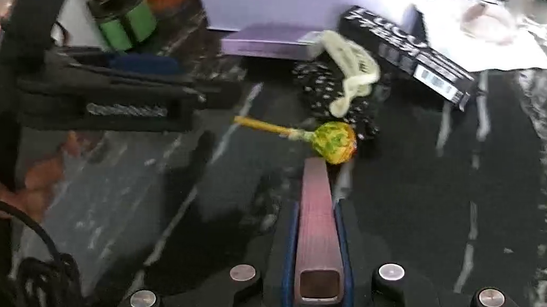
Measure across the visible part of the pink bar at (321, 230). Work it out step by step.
Real size ≈ 1.2 cm
Edges: (298, 230), (336, 230)
Size in the image = 336 - 298 = 38 px
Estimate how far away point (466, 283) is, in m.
0.15
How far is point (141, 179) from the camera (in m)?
0.23
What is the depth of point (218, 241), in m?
0.18
